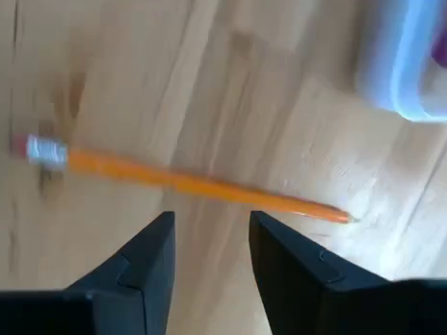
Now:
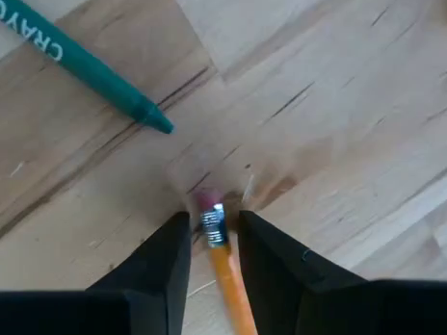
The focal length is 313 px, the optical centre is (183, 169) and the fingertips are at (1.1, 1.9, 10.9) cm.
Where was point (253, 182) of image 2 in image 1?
[52, 106]
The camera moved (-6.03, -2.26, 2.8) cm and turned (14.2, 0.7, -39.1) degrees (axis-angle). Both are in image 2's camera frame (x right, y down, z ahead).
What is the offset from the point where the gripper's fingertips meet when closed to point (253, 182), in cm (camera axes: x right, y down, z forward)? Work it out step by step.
Match in image 1: (52, 106)
Lens distortion: small
With the camera's turn undone = (52, 106) rotated by (-14.2, -0.7, 39.1) degrees = (96, 112)
Shift in x = 96 - 253 = -157 px
Pixels from centre = 96 - 183 = -87 px
Depth = (focal length · move right - pixels from centre · move ahead) / shift = (313 · (-6.03) - (-87) · 2.8) / (-157) = (-1887.39 - (-243.6)) / (-157) = -1643.79 / (-157) = 10.5 cm
Right of the camera = (x - centre x) · depth / focal length = (253 - 183) · 10.5 / 313 = 2.3 cm
Down from the camera = (y - centre y) · depth / focal length = (182 - 169) · 10.5 / 313 = 0.4 cm
From the fingertips = (right, down, depth) - fingertips = (2.3, 0.4, 10.5) - (1.1, 1.9, 10.9) = (1.2, -1.5, -0.4) cm
Would closing now pinch that exact spot? maybe
